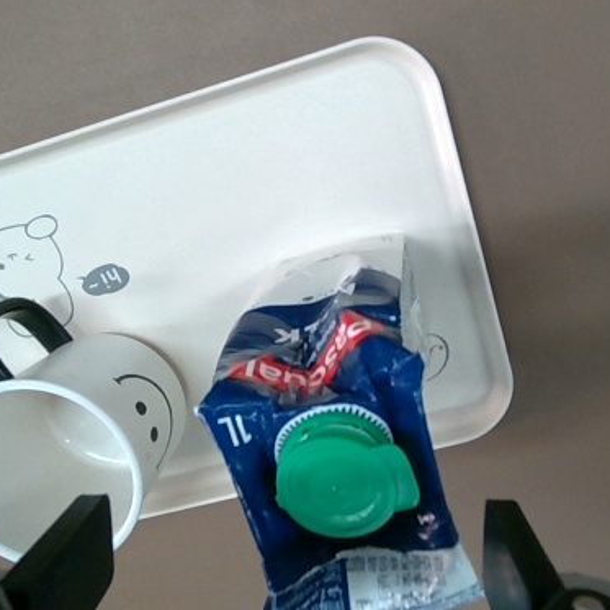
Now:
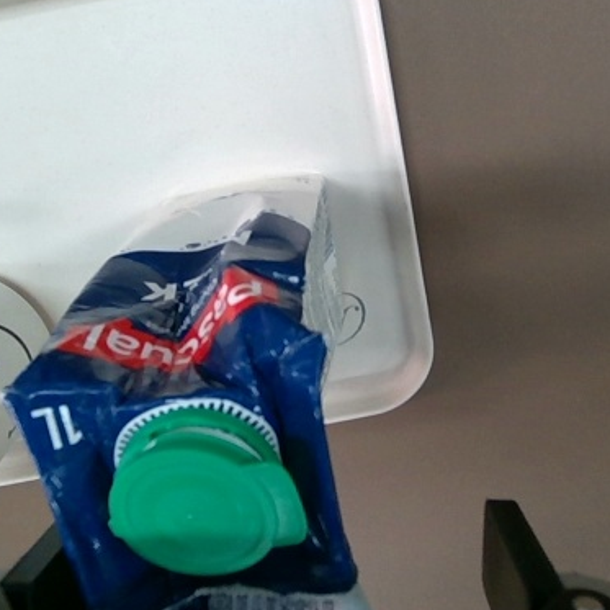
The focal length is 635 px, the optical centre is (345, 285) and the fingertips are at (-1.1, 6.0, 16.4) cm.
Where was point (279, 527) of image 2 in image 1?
[399, 494]
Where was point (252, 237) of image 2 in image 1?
[357, 288]
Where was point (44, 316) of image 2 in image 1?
[176, 369]
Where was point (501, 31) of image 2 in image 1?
[549, 99]
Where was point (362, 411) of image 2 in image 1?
[453, 439]
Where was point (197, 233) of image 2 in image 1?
[309, 288]
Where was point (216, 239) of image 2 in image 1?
[325, 292]
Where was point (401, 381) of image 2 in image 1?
[486, 411]
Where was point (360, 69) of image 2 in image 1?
[429, 143]
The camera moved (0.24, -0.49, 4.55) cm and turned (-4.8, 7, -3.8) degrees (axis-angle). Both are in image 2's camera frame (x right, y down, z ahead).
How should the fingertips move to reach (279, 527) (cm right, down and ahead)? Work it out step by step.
Match in image 1: (399, 494)
Lens distortion: small
Corrected for the turn = (399, 494) rotated by (4.8, -7, 3.8) degrees = (309, 437)
Shift in y = 437 - 527 = -90 px
Pixels from centre = 437 - 285 = 152 px
Depth = (focal length * move down - pixels from centre * move ahead) / shift = (635 * (-0.49) - 152 * 4.55) / (-90) = (-311.15 - 691.6) / (-90) = -1002.75 / (-90) = 11.1 cm
Right of the camera = (x - centre x) * depth / focal length = (279 - 345) * 11.1 / 635 = -1.2 cm
Down from the camera = (y - centre y) * depth / focal length = (527 - 285) * 11.1 / 635 = 4.2 cm
Offset = (right, down, depth) - fingertips = (-1.2, 4.2, 11.1) - (-1.1, 6.0, 16.4) = (-0.1, -1.8, -5.3) cm
Between the fingers? no
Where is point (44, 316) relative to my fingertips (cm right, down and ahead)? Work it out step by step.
Match in image 1: (176, 369)
Lens distortion: small
Corrected for the turn = (176, 369) rotated by (4.8, -7, 3.8) degrees = (88, 303)
Shift in x = 88 - 44 = 44 px
Pixels from centre = 88 - 345 = -257 px
Depth = (focal length * move right - pixels from centre * move ahead) / shift = (635 * 0.24 - (-257) * 4.55) / 44 = (152.4 - (-1169.35)) / 44 = 1321.75 / 44 = 30.0 cm
Right of the camera = (x - centre x) * depth / focal length = (44 - 345) * 30.0 / 635 = -14.2 cm
Down from the camera = (y - centre y) * depth / focal length = (316 - 285) * 30.0 / 635 = 1.5 cm
Offset = (right, down, depth) - fingertips = (-14.2, 1.5, 30.0) - (-1.1, 6.0, 16.4) = (-13.1, -4.5, 13.6) cm
Between the fingers? no
